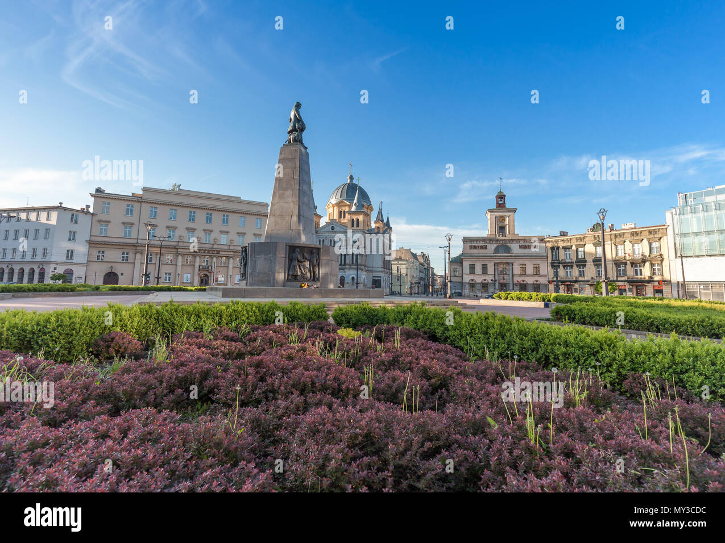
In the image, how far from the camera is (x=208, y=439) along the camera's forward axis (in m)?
2.61

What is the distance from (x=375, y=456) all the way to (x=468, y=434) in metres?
0.99

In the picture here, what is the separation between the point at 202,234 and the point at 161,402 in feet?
208

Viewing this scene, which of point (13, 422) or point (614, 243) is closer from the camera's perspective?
point (13, 422)

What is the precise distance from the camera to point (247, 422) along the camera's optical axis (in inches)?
124

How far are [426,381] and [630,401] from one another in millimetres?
2670

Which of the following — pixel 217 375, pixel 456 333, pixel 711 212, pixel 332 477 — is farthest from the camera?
pixel 711 212

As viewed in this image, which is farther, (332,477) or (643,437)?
(643,437)

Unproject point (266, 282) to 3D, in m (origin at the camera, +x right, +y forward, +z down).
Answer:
(-5.05, 16.72, 0.56)

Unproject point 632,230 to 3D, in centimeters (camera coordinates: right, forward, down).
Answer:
(4347, 5109, -654)

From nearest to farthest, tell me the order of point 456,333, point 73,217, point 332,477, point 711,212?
point 332,477, point 456,333, point 711,212, point 73,217

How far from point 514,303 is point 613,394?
25.4m

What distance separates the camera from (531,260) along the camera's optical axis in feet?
200

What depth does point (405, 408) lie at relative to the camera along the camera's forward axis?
3.93 metres

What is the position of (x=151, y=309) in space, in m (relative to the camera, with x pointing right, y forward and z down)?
(-4.97, 7.54, 0.91)

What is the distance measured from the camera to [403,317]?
9.65m

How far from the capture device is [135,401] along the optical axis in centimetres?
365

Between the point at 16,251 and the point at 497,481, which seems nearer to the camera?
the point at 497,481

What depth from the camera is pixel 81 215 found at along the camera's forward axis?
188 feet

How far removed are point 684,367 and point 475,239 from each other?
213 feet

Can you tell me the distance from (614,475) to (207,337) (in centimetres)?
655

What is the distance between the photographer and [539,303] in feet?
84.9
